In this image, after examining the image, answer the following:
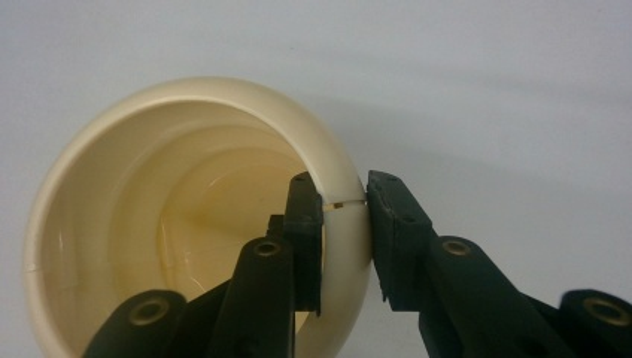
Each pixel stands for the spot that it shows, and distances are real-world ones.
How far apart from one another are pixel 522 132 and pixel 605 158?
4.4cm

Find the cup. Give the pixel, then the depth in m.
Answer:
(185, 217), 0.159 m

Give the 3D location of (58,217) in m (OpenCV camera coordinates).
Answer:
(-0.088, 0.013, 0.110)

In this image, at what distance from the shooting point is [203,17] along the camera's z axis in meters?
0.239

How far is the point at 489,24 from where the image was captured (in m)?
0.205

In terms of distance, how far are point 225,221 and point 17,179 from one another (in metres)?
0.180

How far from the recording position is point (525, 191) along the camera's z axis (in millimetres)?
181

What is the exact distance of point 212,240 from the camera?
0.168m

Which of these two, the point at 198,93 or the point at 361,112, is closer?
the point at 198,93

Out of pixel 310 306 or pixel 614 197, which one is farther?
pixel 614 197

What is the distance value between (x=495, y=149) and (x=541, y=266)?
0.067 m

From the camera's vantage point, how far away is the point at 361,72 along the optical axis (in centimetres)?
21.1

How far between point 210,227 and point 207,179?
26 mm

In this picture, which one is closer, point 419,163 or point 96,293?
point 96,293

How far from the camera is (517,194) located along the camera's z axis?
18.1 centimetres

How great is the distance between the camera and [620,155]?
177 mm

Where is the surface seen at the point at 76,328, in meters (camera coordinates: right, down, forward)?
(-0.079, 0.050, 0.106)

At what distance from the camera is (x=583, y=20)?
19.6cm
